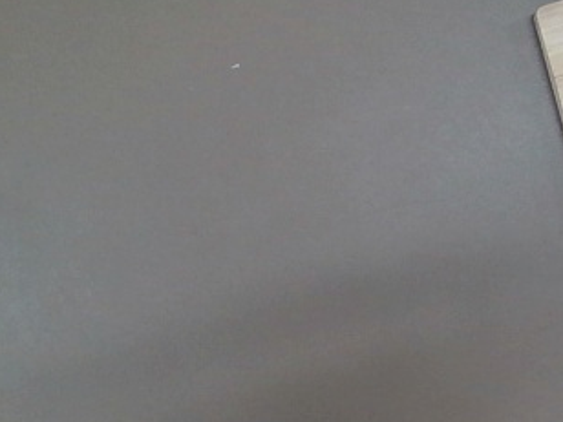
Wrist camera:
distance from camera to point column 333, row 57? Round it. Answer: From where the picture was taken, point column 333, row 57 is about 0.56 m away.
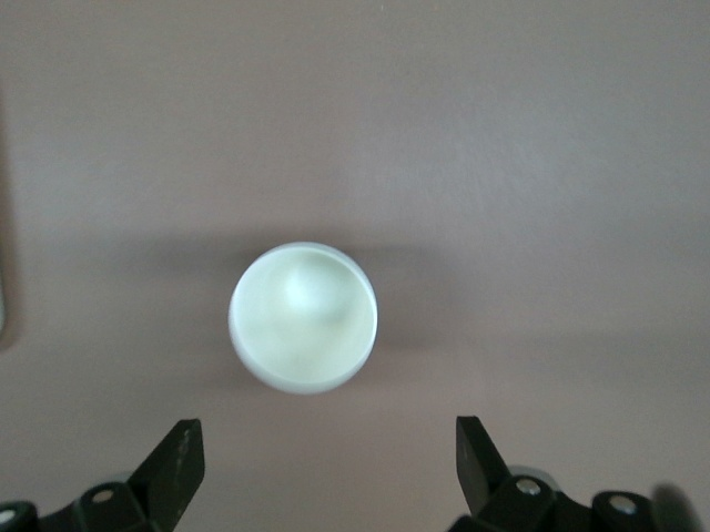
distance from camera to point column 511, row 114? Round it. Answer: From where the picture was taken, point column 511, row 114 is about 0.28 m away.
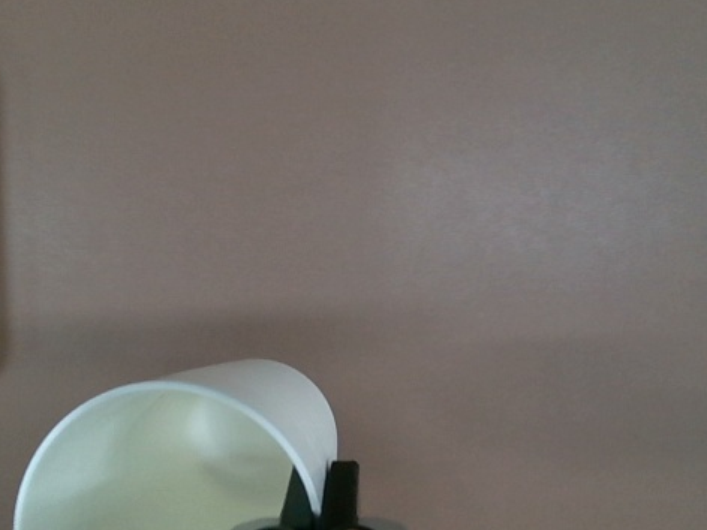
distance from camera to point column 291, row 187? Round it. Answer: From where the picture was taken, point column 291, row 187 is about 0.35 m away.
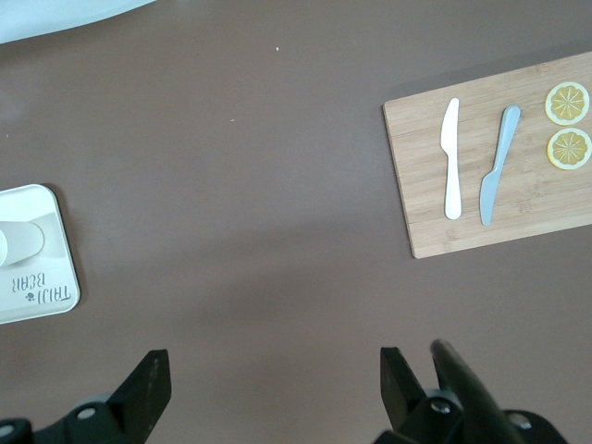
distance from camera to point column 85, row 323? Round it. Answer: From where the picture was taken, point column 85, row 323 is about 0.61 m away.
